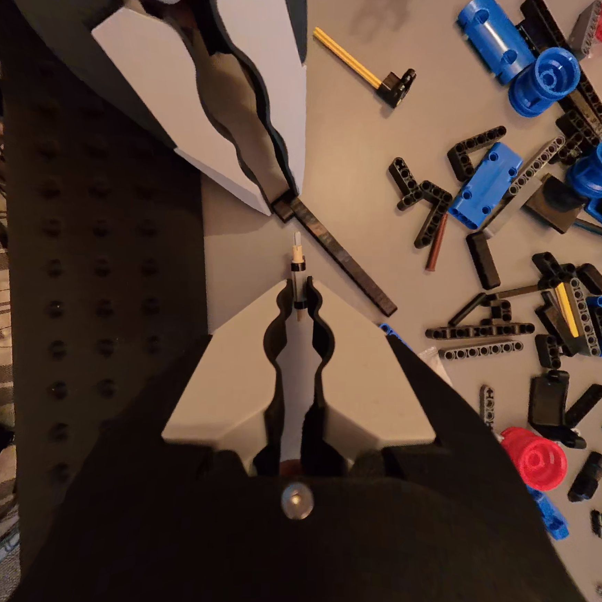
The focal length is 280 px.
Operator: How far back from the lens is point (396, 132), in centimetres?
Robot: 19.0 centimetres.
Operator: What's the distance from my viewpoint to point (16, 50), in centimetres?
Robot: Depth: 15.2 centimetres.
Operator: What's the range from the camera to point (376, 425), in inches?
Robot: I'd say 2.6 inches.
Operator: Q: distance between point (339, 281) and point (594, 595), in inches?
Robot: ~10.9 inches
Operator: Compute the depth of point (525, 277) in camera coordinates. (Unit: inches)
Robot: 7.6 inches or so.
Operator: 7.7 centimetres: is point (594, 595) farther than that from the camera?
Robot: Yes.
